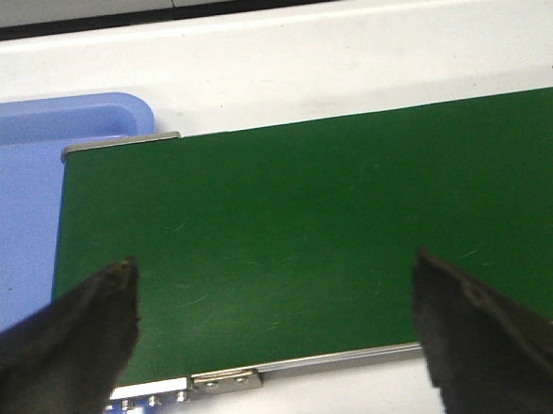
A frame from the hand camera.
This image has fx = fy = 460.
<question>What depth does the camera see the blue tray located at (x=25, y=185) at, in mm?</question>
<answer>about 360 mm</answer>
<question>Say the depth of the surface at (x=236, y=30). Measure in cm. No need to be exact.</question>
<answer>about 42 cm</answer>
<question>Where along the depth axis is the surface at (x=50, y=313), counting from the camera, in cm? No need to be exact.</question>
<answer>about 8 cm</answer>
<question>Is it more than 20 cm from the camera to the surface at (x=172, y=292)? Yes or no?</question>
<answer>yes</answer>
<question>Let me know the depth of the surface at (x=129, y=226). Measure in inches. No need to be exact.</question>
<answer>about 11 in</answer>
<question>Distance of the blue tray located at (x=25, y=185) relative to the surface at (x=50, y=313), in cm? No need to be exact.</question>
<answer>about 32 cm</answer>
